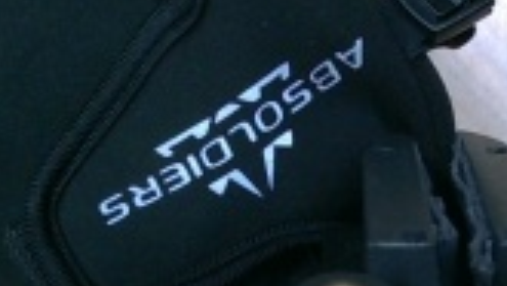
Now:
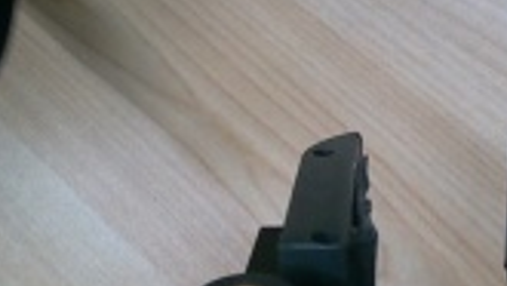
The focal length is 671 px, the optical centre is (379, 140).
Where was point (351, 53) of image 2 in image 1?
hidden
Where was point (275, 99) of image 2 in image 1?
hidden
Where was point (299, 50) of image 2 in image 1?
hidden
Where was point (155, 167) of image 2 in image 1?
out of view
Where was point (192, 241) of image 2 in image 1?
out of view
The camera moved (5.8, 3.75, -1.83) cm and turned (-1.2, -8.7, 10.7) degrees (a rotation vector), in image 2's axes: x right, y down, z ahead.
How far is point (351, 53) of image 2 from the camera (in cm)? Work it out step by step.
In image 1: hidden, so can't triangulate
Depth by eye ≈ 17.1 cm
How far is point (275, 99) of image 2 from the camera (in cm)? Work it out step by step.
In image 1: hidden, so can't triangulate
Depth by eye ≈ 17.2 cm
